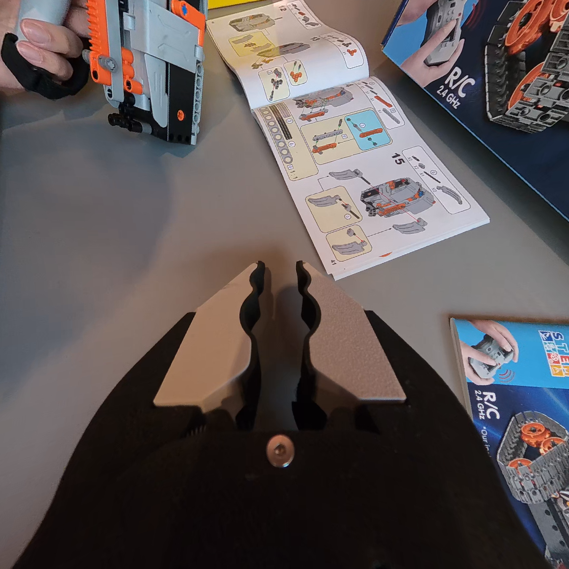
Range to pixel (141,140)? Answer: ~22.0 centimeters.
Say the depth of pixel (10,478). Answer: ~12.6 centimeters.
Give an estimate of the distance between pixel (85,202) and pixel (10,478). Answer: ~18.4 centimeters.
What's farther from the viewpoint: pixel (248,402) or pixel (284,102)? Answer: Pixel (284,102).
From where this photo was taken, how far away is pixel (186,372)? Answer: ~7.1 centimeters.
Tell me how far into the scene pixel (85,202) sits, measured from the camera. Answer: ~19.4 centimeters.
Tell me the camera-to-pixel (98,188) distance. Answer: ~19.9 centimeters.
